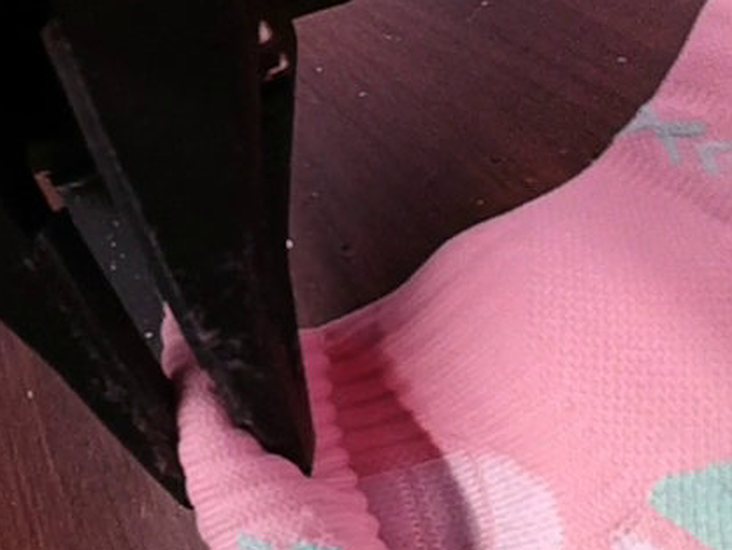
Q: Give the depth of the spot at (230, 325) relative to the camera.
a: 27.3 cm
b: 6.9 cm
c: 54.3 cm
d: 13.7 cm
A: b
Q: Give the depth of the spot at (190, 405) relative to the camera.
a: 15.9 cm
b: 7.9 cm
A: b
Q: Give the depth of the spot at (699, 543) relative to the camera.
a: 7.0 cm
b: 15.3 cm
A: a
Q: Give the depth of the spot at (351, 132) relative to the camera.
a: 10.8 cm
b: 15.1 cm
A: b
Q: Give the depth of the spot at (602, 310) relative to the camera.
a: 5.8 cm
b: 9.2 cm
A: b
